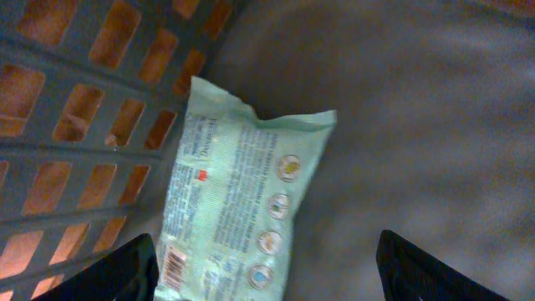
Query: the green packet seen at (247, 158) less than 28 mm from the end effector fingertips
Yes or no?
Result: No.
